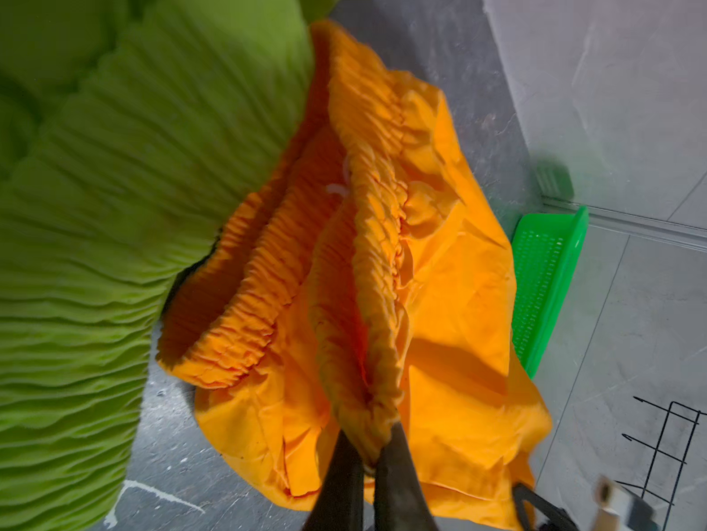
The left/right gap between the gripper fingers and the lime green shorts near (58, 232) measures 69 millimetres to the left.
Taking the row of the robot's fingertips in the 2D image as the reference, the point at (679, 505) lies below it.
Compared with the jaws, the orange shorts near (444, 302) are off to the right.
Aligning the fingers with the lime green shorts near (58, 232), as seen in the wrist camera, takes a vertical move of 62 millimetres up.
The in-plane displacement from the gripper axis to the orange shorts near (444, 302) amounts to 66 millimetres to the right and 62 millimetres down.
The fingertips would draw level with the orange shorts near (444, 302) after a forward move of 153 millimetres.
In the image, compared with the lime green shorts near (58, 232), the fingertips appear lower.
